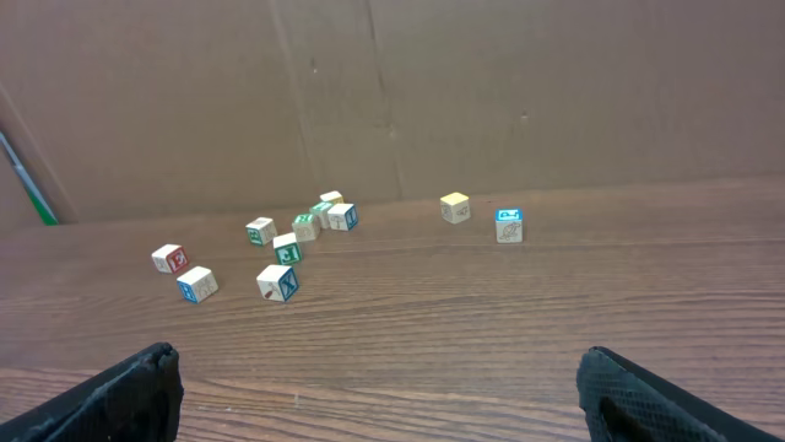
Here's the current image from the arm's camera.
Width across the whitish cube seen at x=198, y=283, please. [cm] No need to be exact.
4 centimeters
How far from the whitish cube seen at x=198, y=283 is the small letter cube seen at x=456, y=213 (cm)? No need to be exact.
34 centimeters
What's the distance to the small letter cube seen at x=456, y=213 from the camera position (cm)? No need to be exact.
54 centimeters
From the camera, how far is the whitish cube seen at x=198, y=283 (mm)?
476 millimeters
